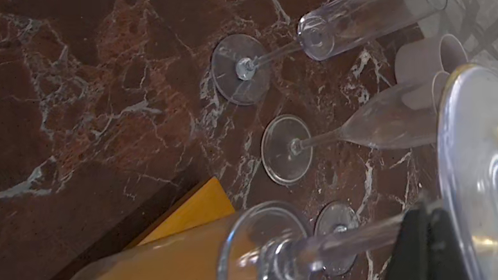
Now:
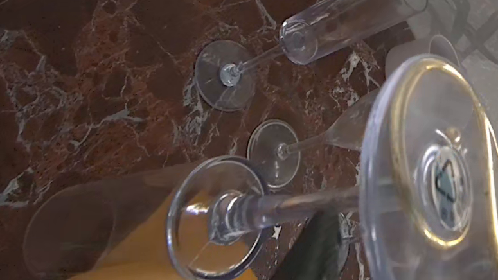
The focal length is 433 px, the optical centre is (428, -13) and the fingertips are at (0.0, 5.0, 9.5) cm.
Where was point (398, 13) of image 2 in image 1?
[411, 13]
